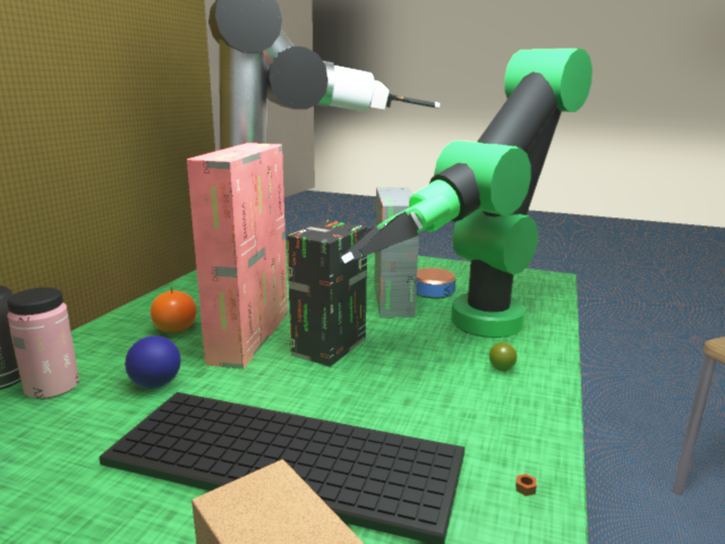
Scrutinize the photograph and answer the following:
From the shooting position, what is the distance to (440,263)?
4.020 ft

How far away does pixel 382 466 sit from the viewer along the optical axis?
552mm

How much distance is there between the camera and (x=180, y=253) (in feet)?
4.299

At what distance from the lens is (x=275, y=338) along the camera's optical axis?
33.95 inches

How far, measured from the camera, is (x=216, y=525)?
1.368 ft

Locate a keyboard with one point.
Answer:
(317, 450)

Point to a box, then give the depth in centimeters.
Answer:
(239, 249), 72.4 centimeters

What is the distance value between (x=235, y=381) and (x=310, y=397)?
11.1 cm

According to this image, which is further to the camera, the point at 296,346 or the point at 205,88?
the point at 205,88

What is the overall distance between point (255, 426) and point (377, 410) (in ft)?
0.492

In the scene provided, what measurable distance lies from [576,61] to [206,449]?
728mm

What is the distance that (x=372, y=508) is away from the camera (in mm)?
499

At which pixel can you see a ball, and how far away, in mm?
[152, 362], 688 mm

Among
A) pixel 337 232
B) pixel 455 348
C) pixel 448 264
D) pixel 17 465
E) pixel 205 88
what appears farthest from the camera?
pixel 205 88

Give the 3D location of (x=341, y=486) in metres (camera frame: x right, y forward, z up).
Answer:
(-0.020, 0.526, -0.205)

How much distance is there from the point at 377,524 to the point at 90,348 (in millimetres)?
544

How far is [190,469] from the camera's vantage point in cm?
55.2

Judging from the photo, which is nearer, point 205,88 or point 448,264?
point 448,264

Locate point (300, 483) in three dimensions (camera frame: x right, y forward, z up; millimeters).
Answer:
(-51, 460, -176)

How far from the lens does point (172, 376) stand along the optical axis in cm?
71.2
